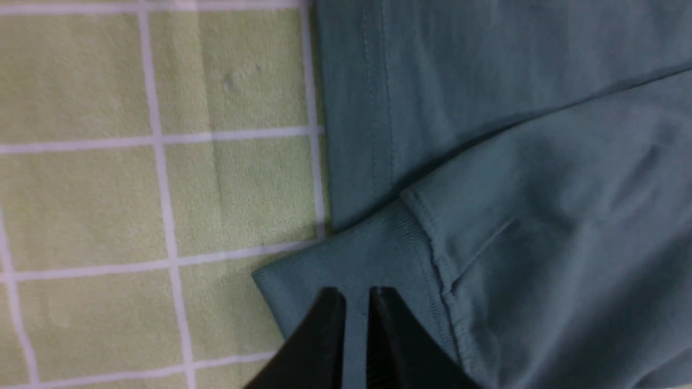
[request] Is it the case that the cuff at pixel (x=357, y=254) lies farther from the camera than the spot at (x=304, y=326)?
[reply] Yes
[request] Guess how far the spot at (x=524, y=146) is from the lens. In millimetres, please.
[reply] 170 millimetres
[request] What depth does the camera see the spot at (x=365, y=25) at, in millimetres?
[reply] 155 millimetres
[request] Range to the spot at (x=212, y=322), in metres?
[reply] 0.164 metres
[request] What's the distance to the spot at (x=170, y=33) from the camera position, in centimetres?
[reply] 14.6 centimetres
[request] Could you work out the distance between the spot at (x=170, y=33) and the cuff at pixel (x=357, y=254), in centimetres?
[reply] 9.1 centimetres
